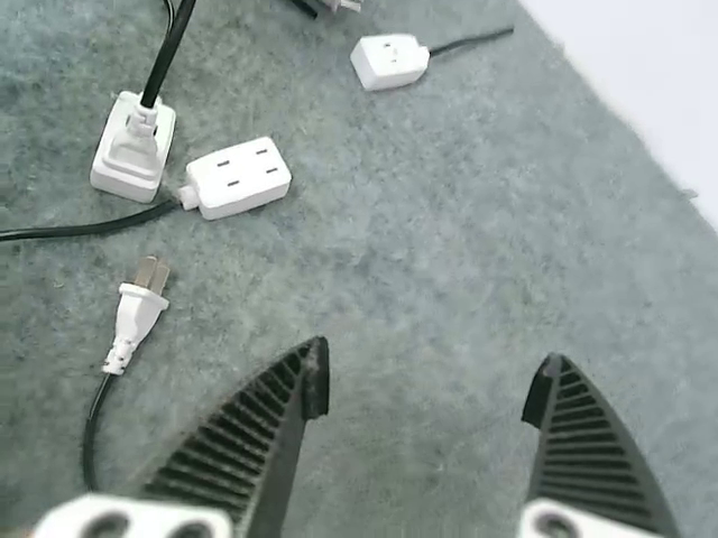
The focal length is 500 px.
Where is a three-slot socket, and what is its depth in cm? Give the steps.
Position in the image: (236, 176)
Edge pixels: (194, 193), (285, 163)
Size in pixels = sqrt((285 - 194)**2 + (193 - 163)**2) = 96 px
Physical size ~ 5.0 cm
Distance = focal length * physical size / size in pixels = 500 * 5.0 / 96 = 26.0 cm
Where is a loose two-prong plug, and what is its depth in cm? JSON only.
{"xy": [137, 315], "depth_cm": 22.1}
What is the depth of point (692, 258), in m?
0.464
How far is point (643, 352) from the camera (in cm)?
39.2
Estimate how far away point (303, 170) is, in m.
0.303
